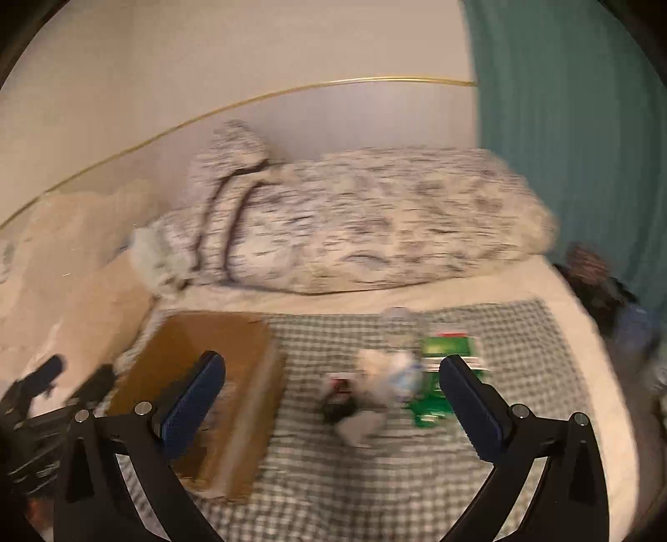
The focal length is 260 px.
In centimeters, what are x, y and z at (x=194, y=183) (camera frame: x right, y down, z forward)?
(-50.4, -35.2, 79.4)

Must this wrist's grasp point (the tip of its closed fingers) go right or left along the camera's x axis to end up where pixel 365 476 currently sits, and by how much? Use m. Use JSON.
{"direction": "right", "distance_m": 0.046}

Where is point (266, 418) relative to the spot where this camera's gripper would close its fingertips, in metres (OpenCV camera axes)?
(-0.101, 0.170, 0.207)

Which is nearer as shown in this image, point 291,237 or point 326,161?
point 291,237

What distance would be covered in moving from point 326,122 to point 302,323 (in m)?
0.996

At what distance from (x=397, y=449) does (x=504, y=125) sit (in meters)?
1.416

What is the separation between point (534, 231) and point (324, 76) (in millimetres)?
1099

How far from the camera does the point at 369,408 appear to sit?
391 millimetres

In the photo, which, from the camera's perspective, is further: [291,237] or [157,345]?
[291,237]

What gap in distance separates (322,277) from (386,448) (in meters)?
0.403

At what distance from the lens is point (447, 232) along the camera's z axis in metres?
0.592

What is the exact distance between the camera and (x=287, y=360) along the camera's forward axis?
1.635ft

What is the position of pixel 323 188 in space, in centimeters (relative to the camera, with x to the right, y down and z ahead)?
(-2.6, -25.1, 67.9)

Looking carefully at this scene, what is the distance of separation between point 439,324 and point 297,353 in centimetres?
30.0

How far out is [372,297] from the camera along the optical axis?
0.619 meters

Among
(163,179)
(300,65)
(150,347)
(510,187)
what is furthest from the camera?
(163,179)

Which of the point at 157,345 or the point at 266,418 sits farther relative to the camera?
the point at 157,345

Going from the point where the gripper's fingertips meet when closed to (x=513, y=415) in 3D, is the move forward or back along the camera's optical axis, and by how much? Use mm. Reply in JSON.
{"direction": "back", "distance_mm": 69}

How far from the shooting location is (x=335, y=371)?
0.461 metres

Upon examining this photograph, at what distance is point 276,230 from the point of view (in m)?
0.609

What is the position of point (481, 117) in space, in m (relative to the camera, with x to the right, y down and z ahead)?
(0.717, -0.783, 0.905)

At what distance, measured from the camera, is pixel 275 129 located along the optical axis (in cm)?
112.5

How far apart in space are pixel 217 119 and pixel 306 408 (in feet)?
4.753

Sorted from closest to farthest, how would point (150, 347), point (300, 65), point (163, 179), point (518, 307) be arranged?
point (150, 347) < point (518, 307) < point (300, 65) < point (163, 179)

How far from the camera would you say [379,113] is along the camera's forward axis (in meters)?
1.010

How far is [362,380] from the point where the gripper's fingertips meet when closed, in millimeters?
342

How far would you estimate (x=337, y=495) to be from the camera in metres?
0.271
